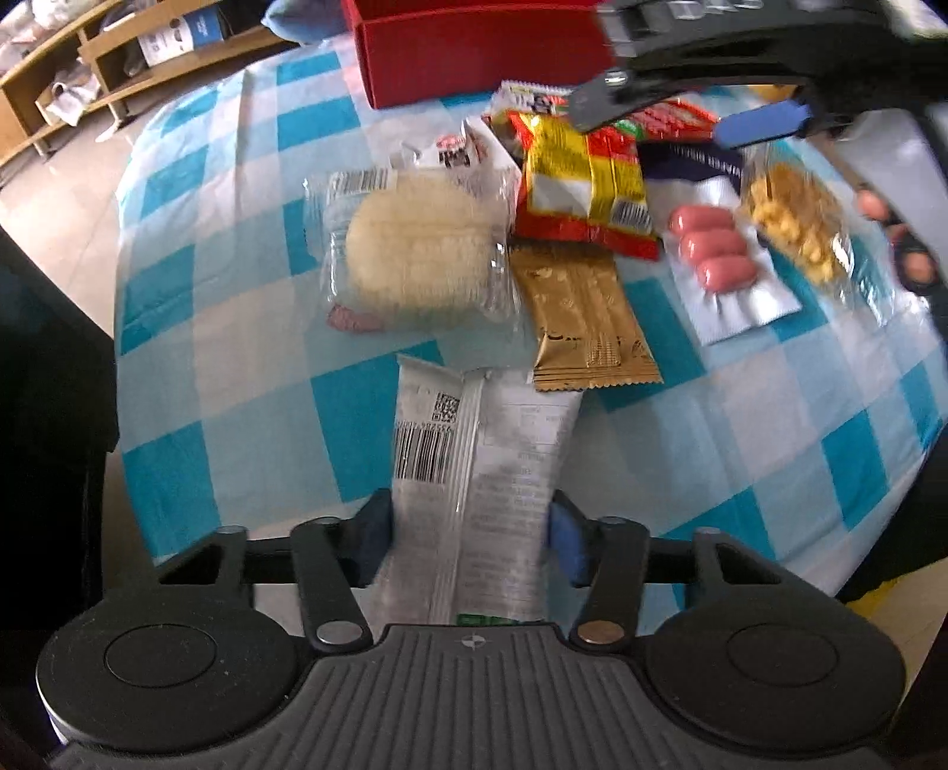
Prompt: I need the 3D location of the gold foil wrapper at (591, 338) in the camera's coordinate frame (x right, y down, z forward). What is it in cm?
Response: (4.3, -2.3, 15.8)

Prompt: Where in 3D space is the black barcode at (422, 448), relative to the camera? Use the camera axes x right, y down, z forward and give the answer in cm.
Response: (-1.7, 1.5, 14.1)

